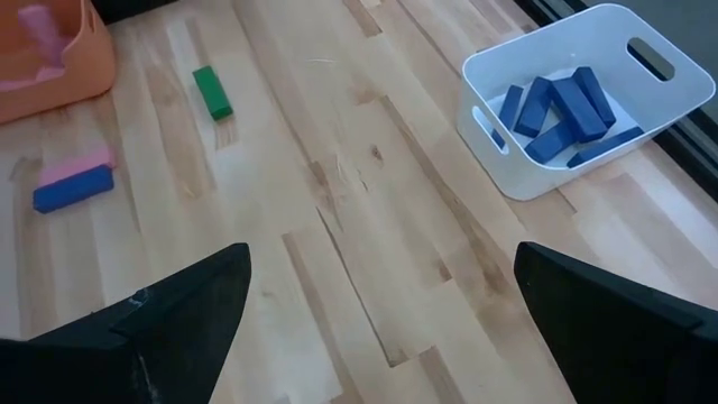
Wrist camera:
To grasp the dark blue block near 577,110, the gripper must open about 0.03 m.
